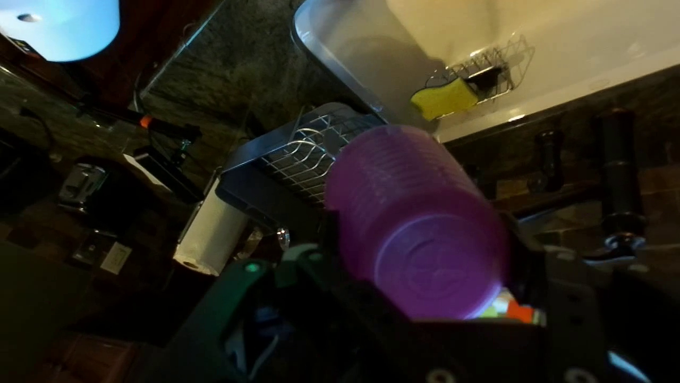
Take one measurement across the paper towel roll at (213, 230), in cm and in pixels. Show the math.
Physical size ≈ 14.4 cm
Edge pixels: (193, 219), (236, 243)
Size in pixels = sqrt((236 - 193)^2 + (243 - 219)^2) = 49 px
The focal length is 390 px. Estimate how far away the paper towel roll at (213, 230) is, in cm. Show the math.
Depth = focal length * physical size / size in pixels = 390 * 14.4 / 49 = 114.6 cm
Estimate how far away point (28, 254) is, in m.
1.610
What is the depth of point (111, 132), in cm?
119.7
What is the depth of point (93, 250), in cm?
168.6
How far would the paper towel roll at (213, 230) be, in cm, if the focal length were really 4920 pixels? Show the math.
Depth = focal length * physical size / size in pixels = 4920 * 14.4 / 49 = 1445.9 cm
